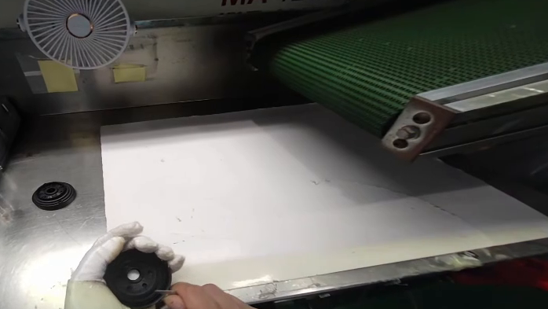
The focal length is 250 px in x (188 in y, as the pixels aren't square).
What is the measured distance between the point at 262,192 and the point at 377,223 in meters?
0.145

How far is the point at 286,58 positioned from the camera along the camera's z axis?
42.2cm

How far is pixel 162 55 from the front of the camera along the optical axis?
51.0cm

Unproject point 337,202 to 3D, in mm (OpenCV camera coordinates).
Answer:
(81, 93, 432)

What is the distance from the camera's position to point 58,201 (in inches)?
10.20

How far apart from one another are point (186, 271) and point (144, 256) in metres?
0.071

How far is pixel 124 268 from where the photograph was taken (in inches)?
7.52

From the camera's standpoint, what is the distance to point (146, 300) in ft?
0.612

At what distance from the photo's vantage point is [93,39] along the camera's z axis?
1.073 ft

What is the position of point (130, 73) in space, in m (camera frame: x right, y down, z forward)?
(-0.295, -0.246, 0.495)

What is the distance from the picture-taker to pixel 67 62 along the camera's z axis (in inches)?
12.09

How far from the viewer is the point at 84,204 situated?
0.926ft

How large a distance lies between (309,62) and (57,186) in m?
0.423

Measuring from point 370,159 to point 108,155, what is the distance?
0.465m

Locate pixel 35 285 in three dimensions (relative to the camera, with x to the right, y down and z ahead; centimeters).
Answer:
(-23.6, 19.0, 17.6)

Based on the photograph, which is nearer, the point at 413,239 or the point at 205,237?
the point at 205,237

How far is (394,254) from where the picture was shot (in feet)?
1.243

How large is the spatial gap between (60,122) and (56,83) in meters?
0.245

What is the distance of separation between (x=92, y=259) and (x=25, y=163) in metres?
0.341
